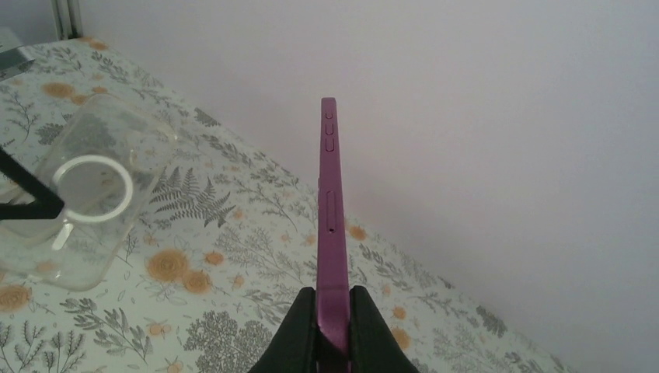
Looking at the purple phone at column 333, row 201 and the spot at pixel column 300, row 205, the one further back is the spot at pixel column 300, row 205.
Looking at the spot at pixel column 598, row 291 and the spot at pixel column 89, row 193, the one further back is the spot at pixel column 598, row 291.
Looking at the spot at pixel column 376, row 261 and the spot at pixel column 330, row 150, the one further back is the spot at pixel column 376, row 261.
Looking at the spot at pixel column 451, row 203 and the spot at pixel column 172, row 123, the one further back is the spot at pixel column 172, row 123.
